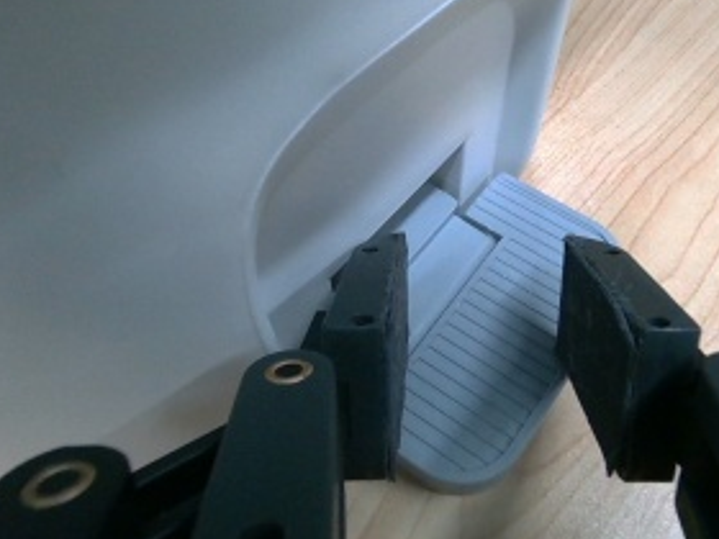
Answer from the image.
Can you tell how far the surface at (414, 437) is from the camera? Roughly 11.0cm from the viewpoint.
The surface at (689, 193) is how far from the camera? Its depth is about 13.8cm.
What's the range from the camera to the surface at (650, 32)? 17.6cm or so.
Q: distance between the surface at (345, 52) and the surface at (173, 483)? Looks like 5.6cm.
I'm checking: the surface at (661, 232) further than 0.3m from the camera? No
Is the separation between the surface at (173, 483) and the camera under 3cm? No
